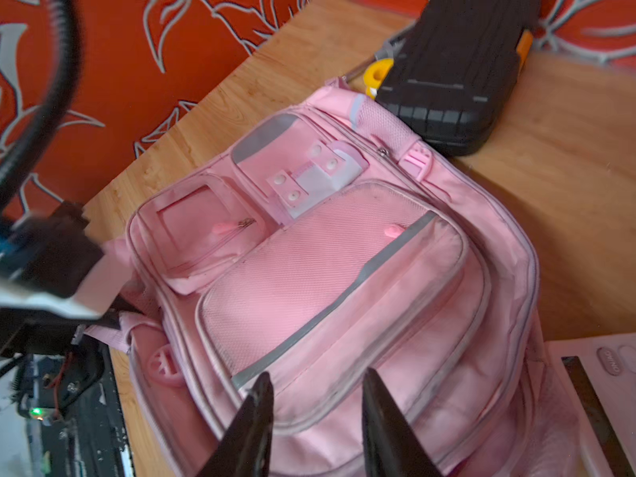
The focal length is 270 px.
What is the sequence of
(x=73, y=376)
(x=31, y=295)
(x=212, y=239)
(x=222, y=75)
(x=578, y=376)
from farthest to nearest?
1. (x=222, y=75)
2. (x=73, y=376)
3. (x=212, y=239)
4. (x=578, y=376)
5. (x=31, y=295)

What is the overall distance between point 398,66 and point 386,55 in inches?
4.98

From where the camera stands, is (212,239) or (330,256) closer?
(330,256)

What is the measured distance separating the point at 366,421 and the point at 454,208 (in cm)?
20.2

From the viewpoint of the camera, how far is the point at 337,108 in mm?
362

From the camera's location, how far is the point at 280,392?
180 mm

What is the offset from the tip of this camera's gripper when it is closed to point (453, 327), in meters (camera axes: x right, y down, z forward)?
(0.089, 0.006, 0.080)

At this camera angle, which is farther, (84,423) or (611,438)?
(84,423)

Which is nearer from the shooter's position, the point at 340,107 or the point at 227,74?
the point at 340,107

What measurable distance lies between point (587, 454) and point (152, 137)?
0.798 meters

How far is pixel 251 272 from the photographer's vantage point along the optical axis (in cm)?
24.3

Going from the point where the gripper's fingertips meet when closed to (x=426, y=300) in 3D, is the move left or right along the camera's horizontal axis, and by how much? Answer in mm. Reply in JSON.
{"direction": "right", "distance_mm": 75}

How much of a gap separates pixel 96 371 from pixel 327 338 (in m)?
0.383

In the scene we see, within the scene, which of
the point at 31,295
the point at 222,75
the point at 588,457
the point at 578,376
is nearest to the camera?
the point at 31,295

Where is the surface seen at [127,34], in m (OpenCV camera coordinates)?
(-0.362, -0.363, 0.495)

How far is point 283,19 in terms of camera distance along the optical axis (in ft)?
2.118

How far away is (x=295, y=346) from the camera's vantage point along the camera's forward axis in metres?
0.195

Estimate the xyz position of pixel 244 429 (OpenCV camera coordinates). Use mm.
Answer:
(-19, 45, 69)

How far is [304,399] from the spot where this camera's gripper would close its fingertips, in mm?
91

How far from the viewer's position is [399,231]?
0.757 feet

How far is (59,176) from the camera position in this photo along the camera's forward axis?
556mm

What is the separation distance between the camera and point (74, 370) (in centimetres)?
39.2

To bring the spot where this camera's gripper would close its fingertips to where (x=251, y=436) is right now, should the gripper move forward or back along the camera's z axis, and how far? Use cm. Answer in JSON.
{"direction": "back", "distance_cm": 2.8}

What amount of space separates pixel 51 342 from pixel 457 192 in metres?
0.556

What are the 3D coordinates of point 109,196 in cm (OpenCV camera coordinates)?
(-43.7, -8.4, 55.8)

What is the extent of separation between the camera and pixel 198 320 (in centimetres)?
22.1

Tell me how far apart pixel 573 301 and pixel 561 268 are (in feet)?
0.096
